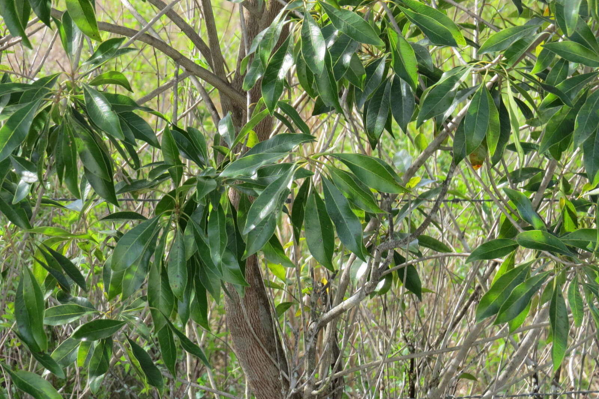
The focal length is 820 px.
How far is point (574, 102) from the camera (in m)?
1.226
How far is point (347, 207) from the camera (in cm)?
116.0
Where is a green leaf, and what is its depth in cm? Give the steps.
Pixel: (558, 327)
Edges: (557, 284), (558, 368)
Size in the image = sqrt((558 - 557)**2 + (368 - 284)**2) = 84 px
Physical size ~ 12.7 cm
Depth = focal length * physical size / size in the image = 820 * 12.7 / 84 = 124.0 cm
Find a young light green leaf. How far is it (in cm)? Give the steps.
Pixel: (177, 266)
Edges: (177, 228), (178, 297)
Size in the image = sqrt((178 - 177)**2 + (297 - 228)**2) = 69 px
Physical size ~ 10.3 cm
Depth = focal length * physical size / size in the image = 820 * 10.3 / 69 = 122.4 cm
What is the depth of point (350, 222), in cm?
115.4
